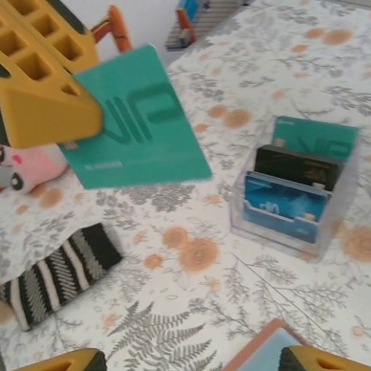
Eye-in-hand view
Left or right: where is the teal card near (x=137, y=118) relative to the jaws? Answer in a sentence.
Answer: To reach the teal card near (x=137, y=118), the hand has to go left.
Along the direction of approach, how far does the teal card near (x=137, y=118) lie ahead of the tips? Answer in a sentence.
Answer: The along-axis distance from the fingertips to the teal card near (x=137, y=118) works out to 8.4cm.
